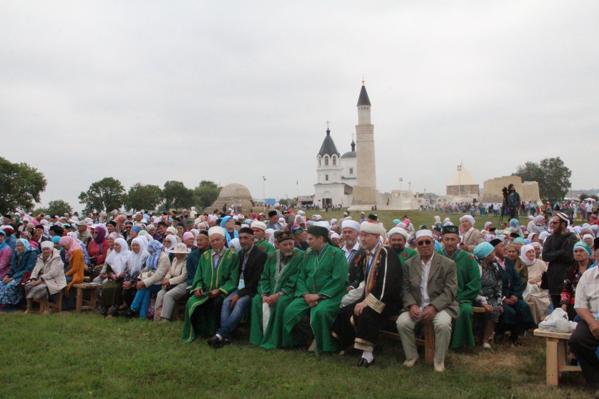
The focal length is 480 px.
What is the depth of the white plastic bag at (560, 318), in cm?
473.4
